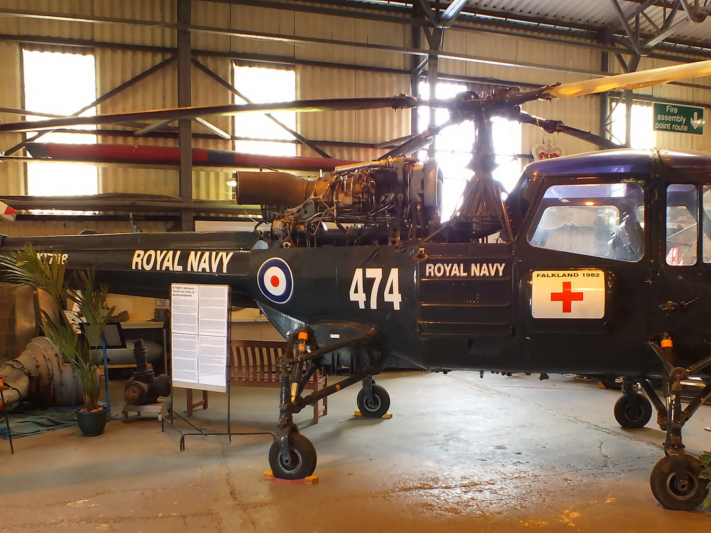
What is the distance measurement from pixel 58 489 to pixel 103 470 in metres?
0.46

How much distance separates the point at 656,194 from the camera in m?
3.98

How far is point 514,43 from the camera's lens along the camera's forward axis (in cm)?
1287

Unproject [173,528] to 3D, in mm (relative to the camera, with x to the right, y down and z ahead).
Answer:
(-1256, 1814, 3578)

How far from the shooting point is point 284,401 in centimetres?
453

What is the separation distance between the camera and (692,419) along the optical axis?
639 cm

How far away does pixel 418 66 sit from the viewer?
38.6 feet

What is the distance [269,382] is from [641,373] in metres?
3.99

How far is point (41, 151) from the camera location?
9045mm

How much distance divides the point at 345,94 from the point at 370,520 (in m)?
9.81

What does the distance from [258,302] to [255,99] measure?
287 inches

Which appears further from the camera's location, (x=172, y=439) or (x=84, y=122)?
(x=172, y=439)

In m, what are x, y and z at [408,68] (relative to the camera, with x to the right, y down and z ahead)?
(1.21, -4.46, 12.11)

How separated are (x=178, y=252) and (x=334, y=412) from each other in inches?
110

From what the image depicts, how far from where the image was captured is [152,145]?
1041 cm

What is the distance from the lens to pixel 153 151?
9744 millimetres

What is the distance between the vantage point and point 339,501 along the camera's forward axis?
401cm

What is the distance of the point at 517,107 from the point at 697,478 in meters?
3.15

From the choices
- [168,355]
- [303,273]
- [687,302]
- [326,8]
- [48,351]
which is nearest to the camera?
[687,302]

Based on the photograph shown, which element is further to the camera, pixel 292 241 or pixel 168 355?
pixel 168 355

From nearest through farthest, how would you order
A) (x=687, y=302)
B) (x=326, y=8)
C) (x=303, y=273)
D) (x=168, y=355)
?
(x=687, y=302) < (x=303, y=273) < (x=168, y=355) < (x=326, y=8)

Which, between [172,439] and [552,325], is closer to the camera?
[552,325]

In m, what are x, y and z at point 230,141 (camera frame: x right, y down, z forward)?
(-2.61, -2.59, 11.19)
